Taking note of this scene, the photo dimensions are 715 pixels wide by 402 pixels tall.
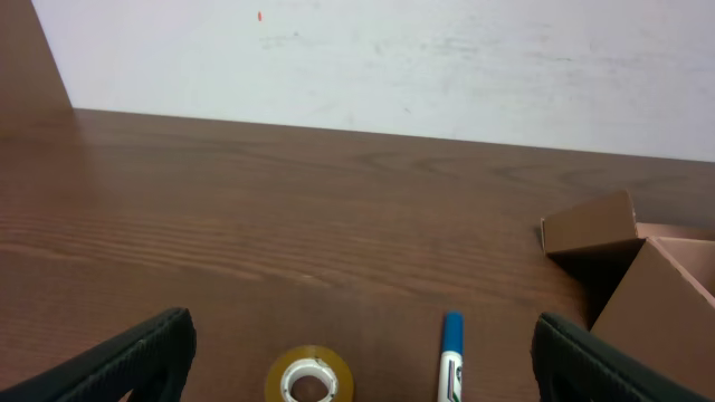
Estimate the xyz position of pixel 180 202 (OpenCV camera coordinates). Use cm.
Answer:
(-20.8, 0.1, 41.7)

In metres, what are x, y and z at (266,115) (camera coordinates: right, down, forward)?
(-0.157, -0.143, 0.603)

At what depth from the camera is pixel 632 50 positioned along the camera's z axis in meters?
0.493

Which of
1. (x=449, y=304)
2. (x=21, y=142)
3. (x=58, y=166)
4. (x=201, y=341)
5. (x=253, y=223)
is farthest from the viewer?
(x=21, y=142)

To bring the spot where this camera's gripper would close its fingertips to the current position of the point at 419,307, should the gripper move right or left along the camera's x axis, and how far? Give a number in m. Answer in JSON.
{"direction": "right", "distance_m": 0.050}

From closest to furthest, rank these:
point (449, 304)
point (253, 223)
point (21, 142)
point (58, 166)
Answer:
point (449, 304), point (253, 223), point (58, 166), point (21, 142)

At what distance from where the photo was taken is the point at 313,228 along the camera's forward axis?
38.8 centimetres

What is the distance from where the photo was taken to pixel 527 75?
524mm

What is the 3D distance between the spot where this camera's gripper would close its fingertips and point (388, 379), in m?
0.180

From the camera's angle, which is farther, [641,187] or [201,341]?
[641,187]

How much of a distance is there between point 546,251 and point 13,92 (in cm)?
77.3

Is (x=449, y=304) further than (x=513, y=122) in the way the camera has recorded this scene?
No

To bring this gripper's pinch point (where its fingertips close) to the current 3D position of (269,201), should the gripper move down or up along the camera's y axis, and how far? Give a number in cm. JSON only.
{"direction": "up", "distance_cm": 3.4}

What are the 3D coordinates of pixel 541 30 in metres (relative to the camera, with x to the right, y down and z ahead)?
(0.246, -0.233, 0.491)

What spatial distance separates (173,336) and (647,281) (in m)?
0.273

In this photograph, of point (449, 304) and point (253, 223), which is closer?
point (449, 304)

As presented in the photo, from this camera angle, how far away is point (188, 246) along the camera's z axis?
13.97 inches

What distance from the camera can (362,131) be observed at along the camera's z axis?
599mm

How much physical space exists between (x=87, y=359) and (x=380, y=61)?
0.532 meters

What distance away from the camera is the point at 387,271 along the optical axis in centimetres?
33.8

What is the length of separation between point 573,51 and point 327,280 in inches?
18.29

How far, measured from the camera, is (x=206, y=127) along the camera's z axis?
596 mm

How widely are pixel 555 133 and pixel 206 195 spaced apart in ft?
1.701

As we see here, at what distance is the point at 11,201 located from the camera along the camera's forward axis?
1.317 feet

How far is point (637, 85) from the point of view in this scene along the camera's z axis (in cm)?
51.6

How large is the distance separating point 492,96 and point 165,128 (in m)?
0.517

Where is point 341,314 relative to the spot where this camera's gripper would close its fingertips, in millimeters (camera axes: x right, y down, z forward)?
(-15, 58, 199)
